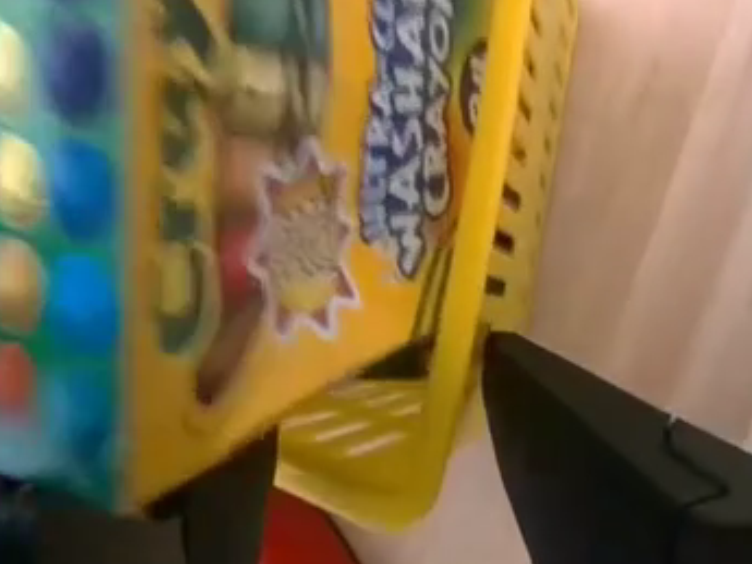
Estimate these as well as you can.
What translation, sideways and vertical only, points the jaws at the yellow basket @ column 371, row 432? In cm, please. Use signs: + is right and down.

[-0.3, +0.5]

